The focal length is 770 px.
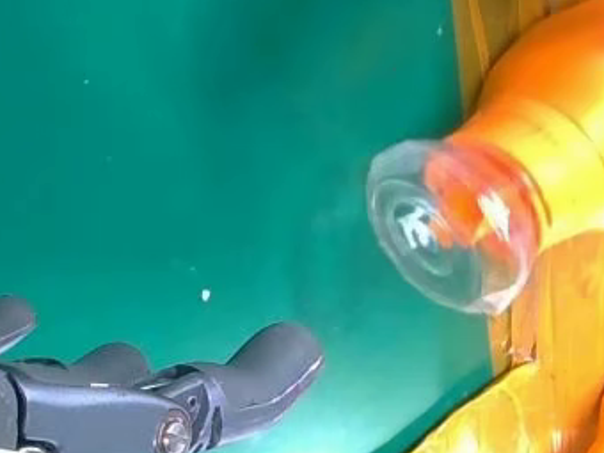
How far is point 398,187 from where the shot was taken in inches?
10.26

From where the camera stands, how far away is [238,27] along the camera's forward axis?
0.229 meters

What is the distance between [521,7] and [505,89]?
3.7 centimetres

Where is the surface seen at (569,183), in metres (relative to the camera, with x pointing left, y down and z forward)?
(-0.085, -0.015, 0.276)

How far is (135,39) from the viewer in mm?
208

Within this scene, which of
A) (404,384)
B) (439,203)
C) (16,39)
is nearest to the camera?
(16,39)

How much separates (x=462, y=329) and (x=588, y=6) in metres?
0.145

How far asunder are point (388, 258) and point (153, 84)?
0.132 metres

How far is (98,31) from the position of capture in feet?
0.656

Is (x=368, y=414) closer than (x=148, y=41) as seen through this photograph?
No

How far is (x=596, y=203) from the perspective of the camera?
0.936 feet

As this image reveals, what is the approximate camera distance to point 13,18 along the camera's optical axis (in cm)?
18.3

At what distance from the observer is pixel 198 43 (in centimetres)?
22.2

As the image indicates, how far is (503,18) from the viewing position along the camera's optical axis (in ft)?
0.985

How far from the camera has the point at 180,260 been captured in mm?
250

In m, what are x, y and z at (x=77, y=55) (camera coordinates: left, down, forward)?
(0.061, -0.046, 0.199)

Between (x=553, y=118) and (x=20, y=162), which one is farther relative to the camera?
(x=553, y=118)

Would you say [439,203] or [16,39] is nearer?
[16,39]

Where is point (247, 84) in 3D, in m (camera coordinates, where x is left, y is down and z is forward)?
(0.017, -0.044, 0.239)

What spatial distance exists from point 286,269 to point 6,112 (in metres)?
0.124

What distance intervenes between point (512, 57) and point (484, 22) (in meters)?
0.017

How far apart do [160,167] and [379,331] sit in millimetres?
136

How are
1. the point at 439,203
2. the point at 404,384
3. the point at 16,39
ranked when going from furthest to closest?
the point at 404,384 → the point at 439,203 → the point at 16,39
